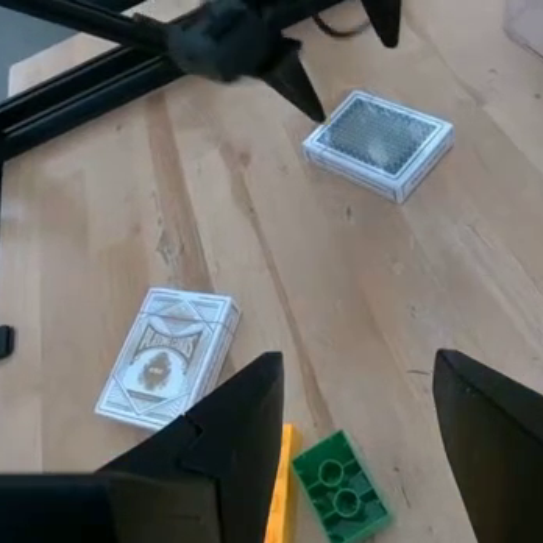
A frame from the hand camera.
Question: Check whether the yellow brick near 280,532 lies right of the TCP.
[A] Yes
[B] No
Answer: [B] No

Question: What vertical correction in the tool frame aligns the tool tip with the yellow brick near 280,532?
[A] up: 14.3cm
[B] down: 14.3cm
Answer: [B] down: 14.3cm

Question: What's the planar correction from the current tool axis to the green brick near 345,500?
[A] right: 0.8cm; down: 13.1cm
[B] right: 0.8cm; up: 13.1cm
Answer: [A] right: 0.8cm; down: 13.1cm

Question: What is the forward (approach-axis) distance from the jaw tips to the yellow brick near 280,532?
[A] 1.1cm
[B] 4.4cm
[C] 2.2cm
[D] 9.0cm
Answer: [D] 9.0cm

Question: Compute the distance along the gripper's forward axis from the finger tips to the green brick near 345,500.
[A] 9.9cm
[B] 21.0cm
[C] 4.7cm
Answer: [A] 9.9cm

